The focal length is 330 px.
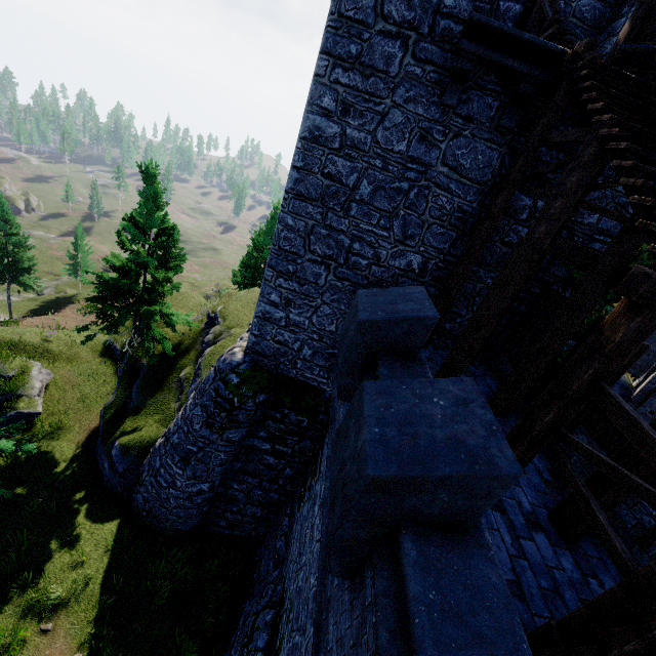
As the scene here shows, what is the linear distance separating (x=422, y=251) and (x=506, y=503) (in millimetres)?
5727

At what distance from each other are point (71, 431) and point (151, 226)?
1058 cm

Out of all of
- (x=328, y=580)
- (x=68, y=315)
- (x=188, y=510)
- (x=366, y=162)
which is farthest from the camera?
(x=68, y=315)

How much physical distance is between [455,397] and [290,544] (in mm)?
9528

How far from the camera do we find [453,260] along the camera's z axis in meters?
8.38

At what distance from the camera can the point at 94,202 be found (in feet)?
255

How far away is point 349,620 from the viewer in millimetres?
3523

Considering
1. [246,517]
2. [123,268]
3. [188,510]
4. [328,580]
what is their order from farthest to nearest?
[123,268]
[246,517]
[188,510]
[328,580]

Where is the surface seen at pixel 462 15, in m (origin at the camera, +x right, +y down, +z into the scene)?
(2.59, -6.00, 6.30)

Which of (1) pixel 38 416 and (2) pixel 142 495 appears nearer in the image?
(2) pixel 142 495

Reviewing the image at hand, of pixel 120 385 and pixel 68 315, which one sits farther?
pixel 68 315

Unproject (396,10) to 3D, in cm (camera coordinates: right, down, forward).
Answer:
(133, -619, 640)

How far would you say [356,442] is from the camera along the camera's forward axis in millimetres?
3490

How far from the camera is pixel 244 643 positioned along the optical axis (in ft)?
30.9

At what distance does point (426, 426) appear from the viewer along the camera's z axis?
3.30m

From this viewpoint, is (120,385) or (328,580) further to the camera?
(120,385)

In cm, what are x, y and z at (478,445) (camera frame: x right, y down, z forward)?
(139, 109, 304)

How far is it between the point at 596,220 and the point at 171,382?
16.9 m

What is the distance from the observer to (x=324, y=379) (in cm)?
1063

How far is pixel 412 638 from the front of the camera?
244 centimetres

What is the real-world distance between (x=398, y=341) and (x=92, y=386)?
62.9ft

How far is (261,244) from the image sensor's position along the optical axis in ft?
107

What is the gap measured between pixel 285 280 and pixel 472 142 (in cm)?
554
